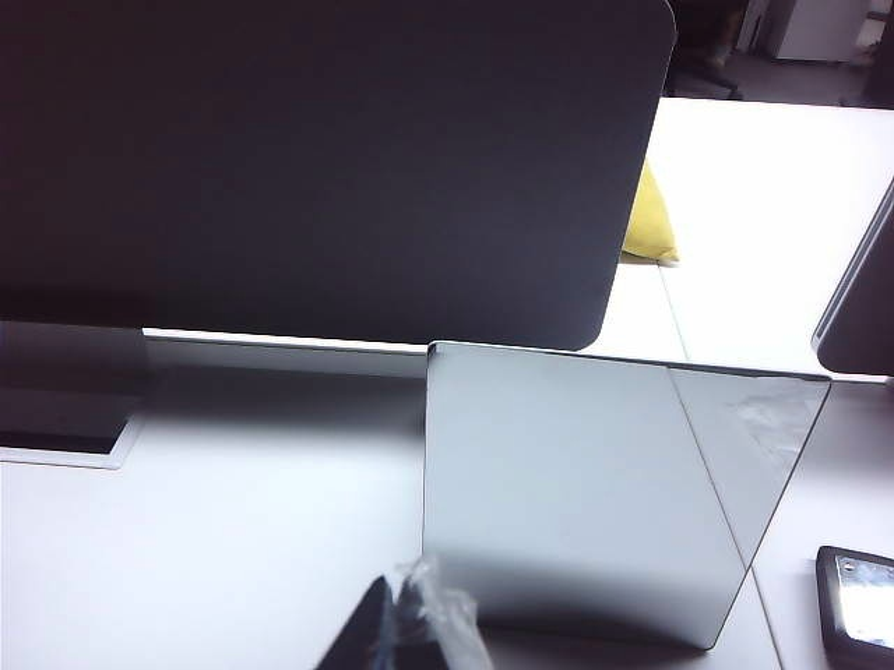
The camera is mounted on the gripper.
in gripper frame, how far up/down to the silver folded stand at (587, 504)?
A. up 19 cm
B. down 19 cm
B
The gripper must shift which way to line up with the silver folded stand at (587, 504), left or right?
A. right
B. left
A
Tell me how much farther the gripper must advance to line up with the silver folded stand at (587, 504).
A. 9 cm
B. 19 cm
B
